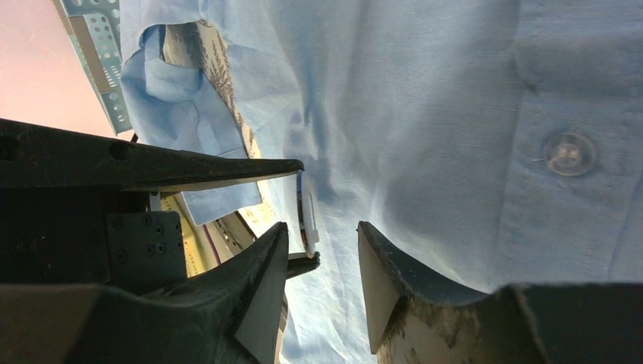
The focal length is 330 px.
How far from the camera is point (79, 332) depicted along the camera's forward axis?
0.100 ft

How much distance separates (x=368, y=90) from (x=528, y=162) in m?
0.066

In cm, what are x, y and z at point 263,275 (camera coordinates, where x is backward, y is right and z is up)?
(-8.8, -1.7, -2.4)

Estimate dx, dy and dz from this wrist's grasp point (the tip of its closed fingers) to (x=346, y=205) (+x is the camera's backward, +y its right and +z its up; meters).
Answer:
(-0.031, 0.013, 0.008)

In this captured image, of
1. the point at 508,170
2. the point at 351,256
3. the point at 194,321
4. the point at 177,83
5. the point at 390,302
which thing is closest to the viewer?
the point at 194,321

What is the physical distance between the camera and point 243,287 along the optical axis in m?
0.076

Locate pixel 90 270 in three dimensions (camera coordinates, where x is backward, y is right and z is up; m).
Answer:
(-0.131, -0.094, -0.034)

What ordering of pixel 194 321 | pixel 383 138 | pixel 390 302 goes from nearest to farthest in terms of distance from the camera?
pixel 194 321
pixel 390 302
pixel 383 138

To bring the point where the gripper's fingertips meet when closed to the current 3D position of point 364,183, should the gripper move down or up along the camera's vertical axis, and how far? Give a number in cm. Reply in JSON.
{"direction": "up", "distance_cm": 2.0}

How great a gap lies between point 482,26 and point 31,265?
6.39 inches

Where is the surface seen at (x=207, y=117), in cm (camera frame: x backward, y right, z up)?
(-29.5, -10.6, 6.1)

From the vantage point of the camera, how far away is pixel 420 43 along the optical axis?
0.107 metres

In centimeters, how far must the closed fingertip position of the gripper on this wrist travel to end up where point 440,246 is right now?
5.1

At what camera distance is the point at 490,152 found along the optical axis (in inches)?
4.03

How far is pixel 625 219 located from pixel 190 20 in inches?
9.99

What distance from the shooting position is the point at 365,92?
136mm

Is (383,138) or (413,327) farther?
(383,138)

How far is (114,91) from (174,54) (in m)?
0.090

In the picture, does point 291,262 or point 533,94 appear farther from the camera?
point 291,262

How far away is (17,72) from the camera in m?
0.558

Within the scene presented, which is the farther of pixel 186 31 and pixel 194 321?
pixel 186 31

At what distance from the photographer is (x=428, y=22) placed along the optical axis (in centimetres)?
10.2

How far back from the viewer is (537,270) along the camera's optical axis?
0.103 metres

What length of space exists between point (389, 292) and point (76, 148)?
115 millimetres

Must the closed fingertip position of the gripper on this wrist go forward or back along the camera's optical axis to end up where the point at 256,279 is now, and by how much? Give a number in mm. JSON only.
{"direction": "back", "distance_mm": 66}

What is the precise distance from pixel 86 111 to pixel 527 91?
80.2 centimetres

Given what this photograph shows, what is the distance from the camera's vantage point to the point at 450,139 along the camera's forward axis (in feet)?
0.368
